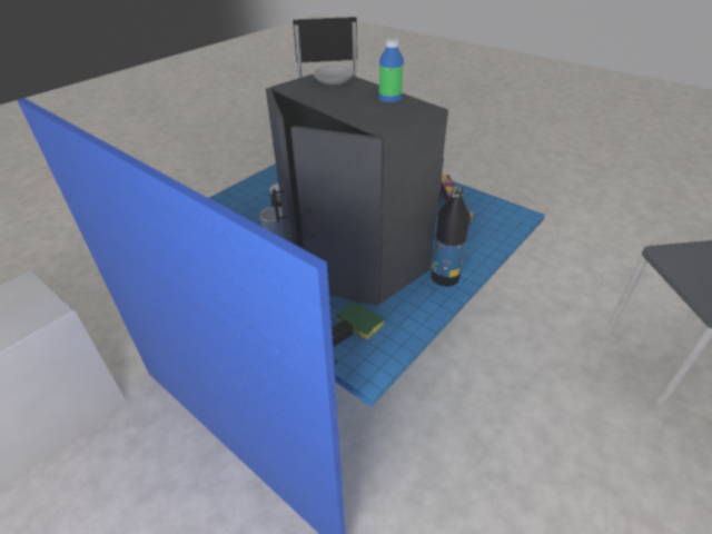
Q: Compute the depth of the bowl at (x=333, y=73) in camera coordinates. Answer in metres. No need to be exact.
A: 1.3
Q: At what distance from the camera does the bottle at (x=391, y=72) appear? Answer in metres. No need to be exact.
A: 1.2
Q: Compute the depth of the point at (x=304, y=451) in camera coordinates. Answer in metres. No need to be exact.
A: 1.2
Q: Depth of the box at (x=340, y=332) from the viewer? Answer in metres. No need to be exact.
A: 1.2
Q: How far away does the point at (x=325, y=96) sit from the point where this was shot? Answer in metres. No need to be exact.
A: 1.2
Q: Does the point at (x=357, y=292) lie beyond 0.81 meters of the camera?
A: yes
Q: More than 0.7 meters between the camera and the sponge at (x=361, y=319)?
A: yes
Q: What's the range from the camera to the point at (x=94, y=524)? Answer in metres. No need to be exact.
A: 1.5
